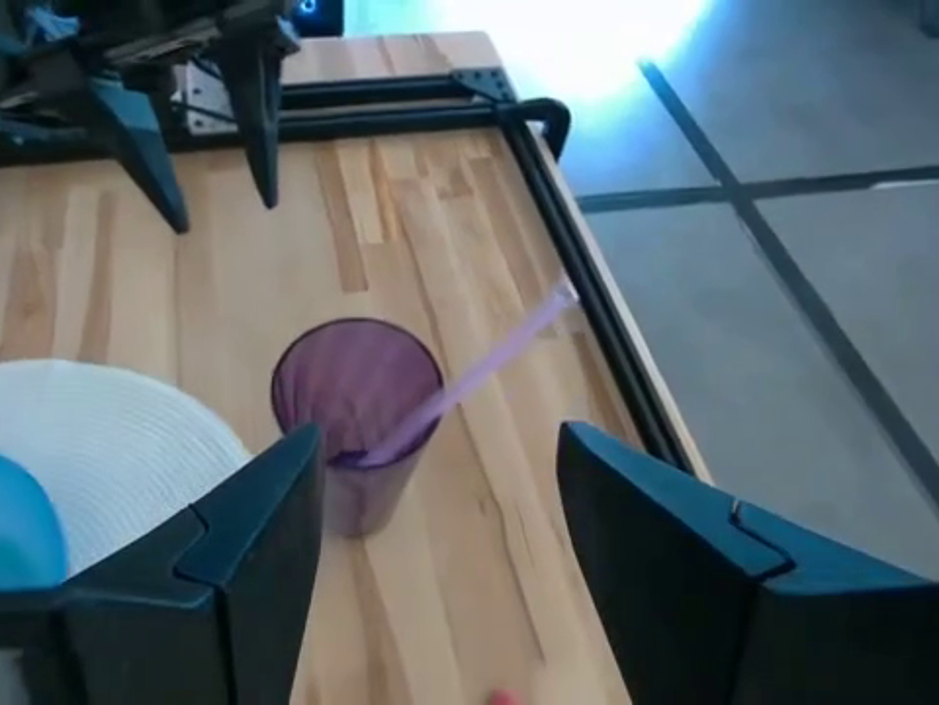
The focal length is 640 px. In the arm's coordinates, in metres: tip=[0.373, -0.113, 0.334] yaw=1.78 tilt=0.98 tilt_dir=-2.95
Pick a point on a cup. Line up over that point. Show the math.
Cup: pixel (357, 375)
Where the gripper would land: below the picture
Offset right in the picture: about -0.027 m
Offset up in the picture: about 0.162 m
Picture right, in the arm's axes = (cos(yaw), sin(yaw)) = (cos(1.78), sin(1.78)) = (-0.208, 0.978)
Picture up, in the arm's axes = (-sin(yaw), cos(yaw)) = (-0.978, -0.208)
Move = offset right * picture right + offset up * picture up = -0.027 * (-0.208, 0.978) + 0.162 * (-0.978, -0.208) = (-0.153, -0.060) m
Goal = tip + move = (0.373, -0.113) + (-0.153, -0.060) = (0.220, -0.173) m
Length of the move = sqrt((-0.153)^2 + (-0.060)^2) = 0.164 m
Lined up before the move (within 0.02 m)? 0.164 >= 0.02, so no
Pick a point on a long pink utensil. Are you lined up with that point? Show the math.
Long pink utensil: pixel (423, 414)
Where the gripper would land: below the picture
Offset right in the picture: about 0.010 m
Offset up in the picture: about 0.120 m
Picture right, in the arm's axes = (cos(yaw), sin(yaw)) = (cos(1.78), sin(1.78)) = (-0.208, 0.978)
Picture up, in the arm's axes = (-sin(yaw), cos(yaw)) = (-0.978, -0.208)
Move = offset right * picture right + offset up * picture up = 0.010 * (-0.208, 0.978) + 0.120 * (-0.978, -0.208) = (-0.119, -0.015) m
Goal = tip + move = (0.373, -0.113) + (-0.119, -0.015) = (0.254, -0.128) m
Length of the move = sqrt((-0.119)^2 + (-0.015)^2) = 0.120 m
Lined up (within 0.02 m)? 0.120 >= 0.02, so no
